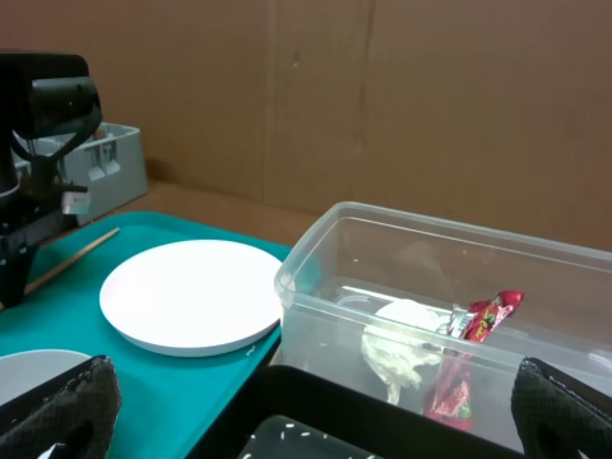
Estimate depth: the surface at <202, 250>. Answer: The surface at <202, 250> sits 19 inches from the camera.
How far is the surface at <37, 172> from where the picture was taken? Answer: The distance from the camera to the surface at <37, 172> comes out to 16 inches.
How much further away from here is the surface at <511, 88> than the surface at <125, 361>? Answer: Relative to the camera, the surface at <511, 88> is deeper than the surface at <125, 361> by 6 inches.
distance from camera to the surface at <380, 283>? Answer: The distance from the camera to the surface at <380, 283> comes out to 18 inches.
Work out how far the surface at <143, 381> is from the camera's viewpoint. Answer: From where the picture was taken, the surface at <143, 381> is about 13 inches away.
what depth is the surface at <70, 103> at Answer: The range from the camera to the surface at <70, 103> is 14 inches.
